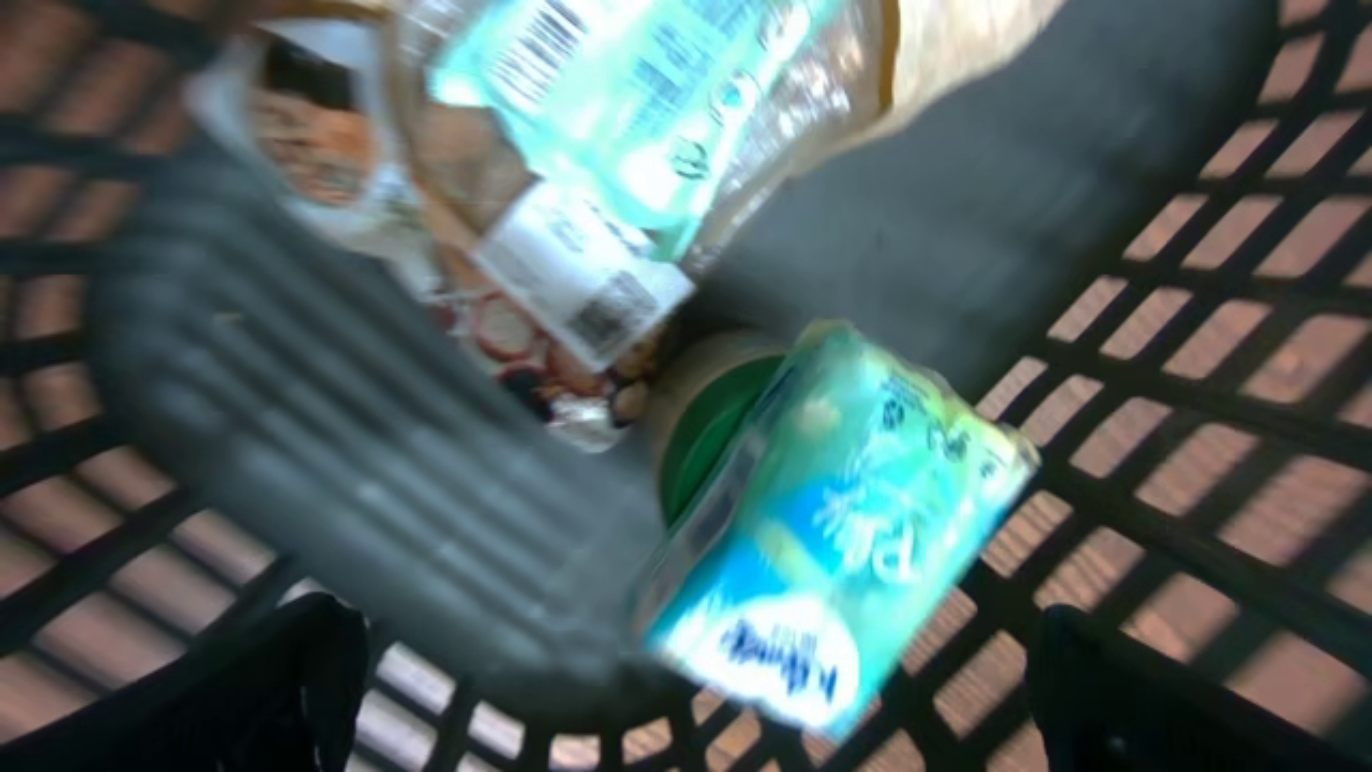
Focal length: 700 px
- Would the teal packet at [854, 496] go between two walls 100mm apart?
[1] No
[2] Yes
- [2] Yes
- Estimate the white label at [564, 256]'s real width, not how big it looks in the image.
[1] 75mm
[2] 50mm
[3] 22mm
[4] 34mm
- [2] 50mm
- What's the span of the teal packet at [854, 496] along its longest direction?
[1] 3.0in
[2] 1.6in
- [1] 3.0in
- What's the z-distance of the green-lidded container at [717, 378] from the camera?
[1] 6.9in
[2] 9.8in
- [1] 6.9in
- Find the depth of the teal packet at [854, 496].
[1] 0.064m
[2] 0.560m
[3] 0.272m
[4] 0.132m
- [4] 0.132m
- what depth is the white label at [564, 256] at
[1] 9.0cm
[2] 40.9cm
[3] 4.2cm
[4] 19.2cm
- [4] 19.2cm
